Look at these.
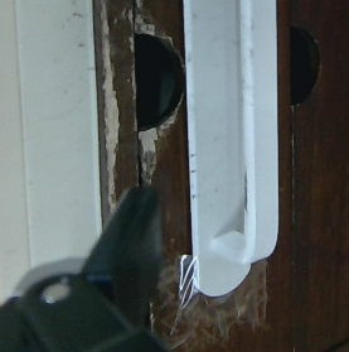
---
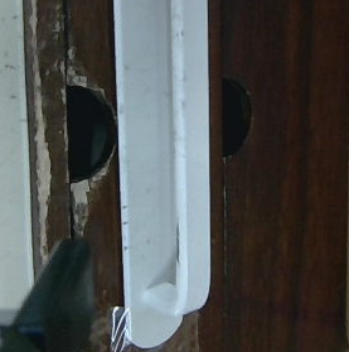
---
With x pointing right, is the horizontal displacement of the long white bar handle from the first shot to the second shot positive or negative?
negative

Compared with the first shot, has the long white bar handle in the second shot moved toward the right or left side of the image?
left

